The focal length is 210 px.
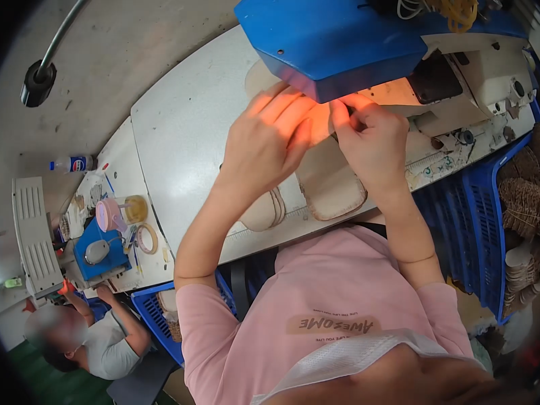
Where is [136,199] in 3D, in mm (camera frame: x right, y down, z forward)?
(-394, -10, 517)

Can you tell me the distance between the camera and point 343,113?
0.589 ft

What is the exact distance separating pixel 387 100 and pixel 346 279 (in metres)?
0.253

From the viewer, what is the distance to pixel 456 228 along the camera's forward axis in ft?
1.737

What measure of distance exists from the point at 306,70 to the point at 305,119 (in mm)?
101

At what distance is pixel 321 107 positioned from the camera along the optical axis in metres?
0.200

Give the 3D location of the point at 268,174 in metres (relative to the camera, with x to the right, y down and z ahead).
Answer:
(-0.002, -0.027, 0.201)

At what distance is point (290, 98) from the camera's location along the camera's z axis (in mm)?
180

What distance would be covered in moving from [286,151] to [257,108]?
5.2 cm

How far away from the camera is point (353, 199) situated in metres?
0.286

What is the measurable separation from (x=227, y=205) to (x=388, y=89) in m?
0.222

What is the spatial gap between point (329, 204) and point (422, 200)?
81.5 centimetres

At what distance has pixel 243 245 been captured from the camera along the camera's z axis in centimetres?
45.0

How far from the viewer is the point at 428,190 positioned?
68.6 centimetres

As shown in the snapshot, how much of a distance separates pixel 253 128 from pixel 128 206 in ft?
1.747

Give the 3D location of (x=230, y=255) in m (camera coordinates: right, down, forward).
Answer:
(-0.093, 0.121, 0.464)

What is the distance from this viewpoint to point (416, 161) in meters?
0.332

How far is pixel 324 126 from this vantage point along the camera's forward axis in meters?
0.204
